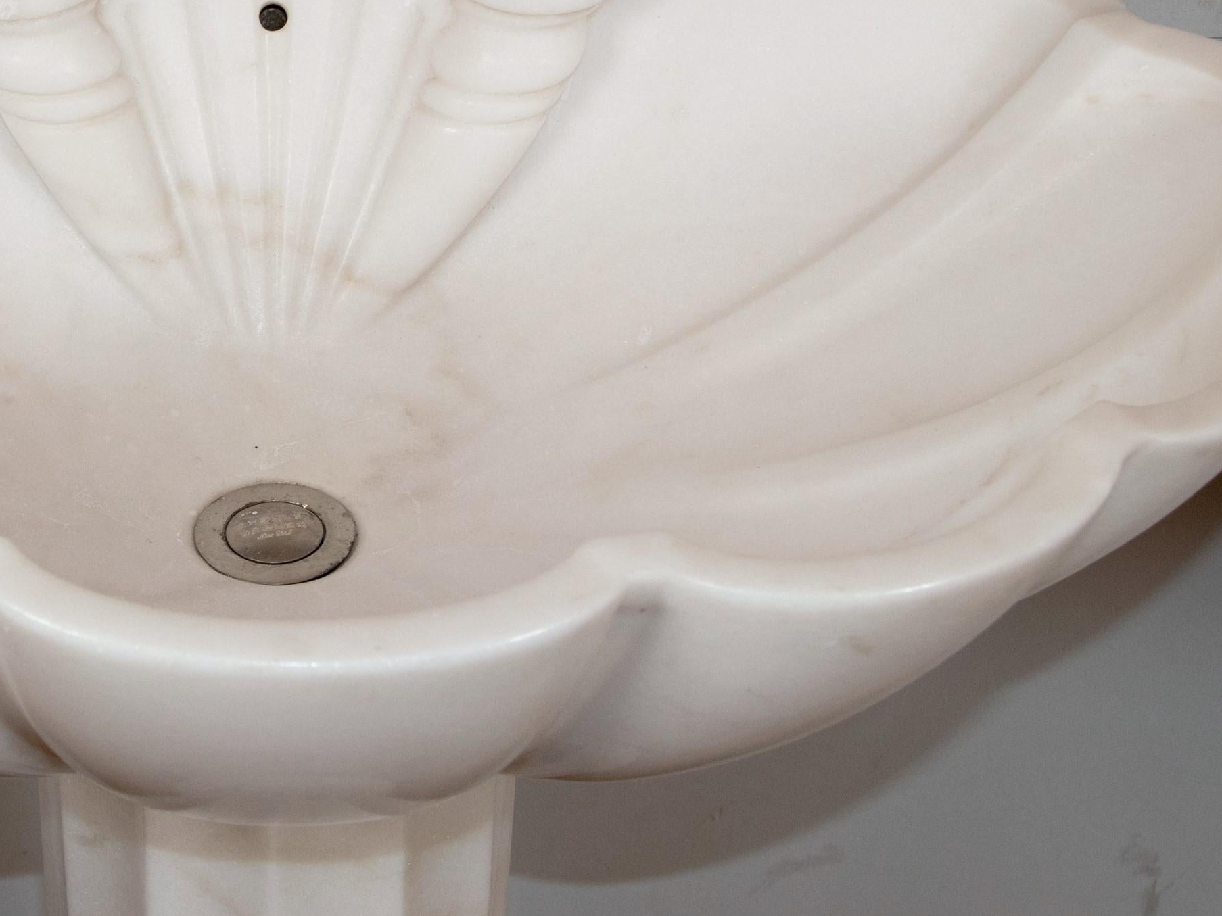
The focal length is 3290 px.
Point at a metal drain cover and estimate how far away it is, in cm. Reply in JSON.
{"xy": [276, 532], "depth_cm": 114.9}
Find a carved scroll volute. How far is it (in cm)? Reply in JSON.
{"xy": [484, 87], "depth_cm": 116.0}
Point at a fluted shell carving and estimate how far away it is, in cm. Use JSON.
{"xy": [276, 92], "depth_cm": 119.7}
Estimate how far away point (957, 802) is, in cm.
160.5
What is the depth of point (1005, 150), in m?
1.13
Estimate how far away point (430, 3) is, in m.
1.18
